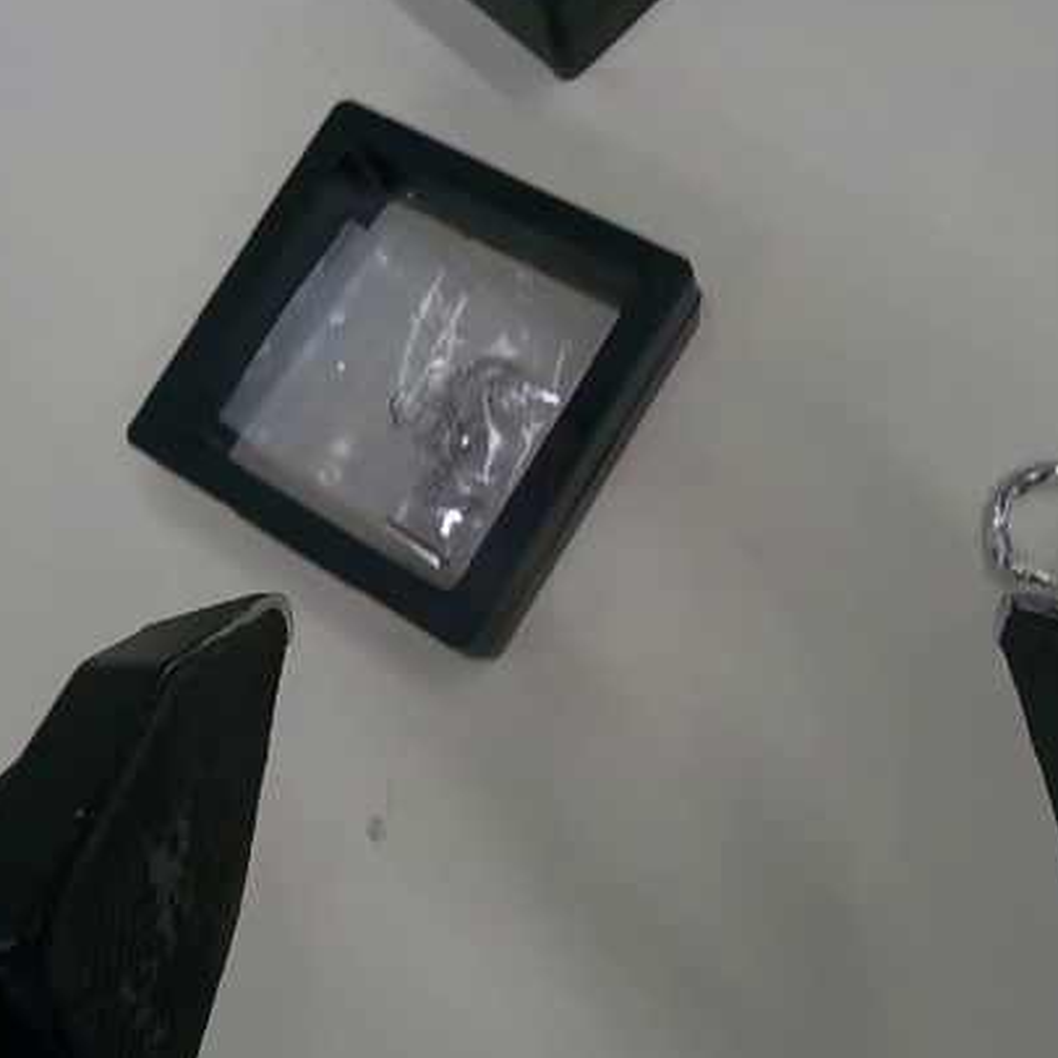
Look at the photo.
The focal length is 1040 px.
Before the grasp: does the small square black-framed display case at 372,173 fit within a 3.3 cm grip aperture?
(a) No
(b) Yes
a

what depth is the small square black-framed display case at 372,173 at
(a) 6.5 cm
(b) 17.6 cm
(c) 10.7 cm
b

